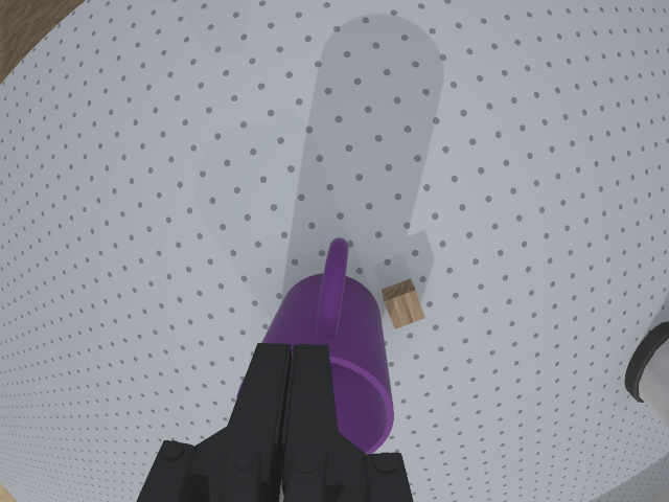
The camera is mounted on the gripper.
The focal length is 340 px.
from the fingertips, is the mug under 20 mm away
(yes/no)
=> No.
In this image, how far are the gripper's fingertips from the block? Measure in millimetres.
=> 127 mm.
left shift needed to align gripper with the spot at [0, 120]? (yes/no)
=> Yes.
Need the left-right offset of the spot at [511, 304] wrt the fingertips. Measure in millimetres.
=> Right 147 mm.
